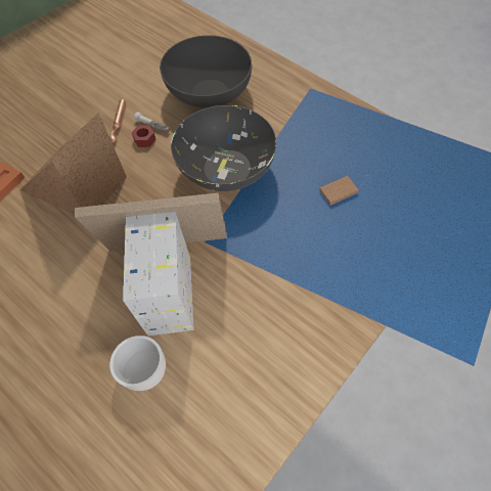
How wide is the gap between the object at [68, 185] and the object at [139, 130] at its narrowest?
59 mm
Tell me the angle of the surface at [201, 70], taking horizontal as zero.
36 deg
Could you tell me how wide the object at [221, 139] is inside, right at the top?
154 mm
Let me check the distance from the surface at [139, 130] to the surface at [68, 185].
190 mm
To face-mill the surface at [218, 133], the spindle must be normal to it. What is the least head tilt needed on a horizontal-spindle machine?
45 deg
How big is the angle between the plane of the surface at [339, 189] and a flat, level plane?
0 deg
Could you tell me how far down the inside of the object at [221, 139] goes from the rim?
57 mm
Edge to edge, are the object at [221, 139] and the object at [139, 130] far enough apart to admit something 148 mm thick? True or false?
False
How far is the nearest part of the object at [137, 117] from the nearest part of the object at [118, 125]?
21 mm
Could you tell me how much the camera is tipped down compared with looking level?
60 deg
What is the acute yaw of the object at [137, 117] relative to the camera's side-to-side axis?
31 deg
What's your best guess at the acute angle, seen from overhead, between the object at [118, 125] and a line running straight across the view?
87 deg
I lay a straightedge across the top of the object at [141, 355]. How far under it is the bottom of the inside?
35 mm
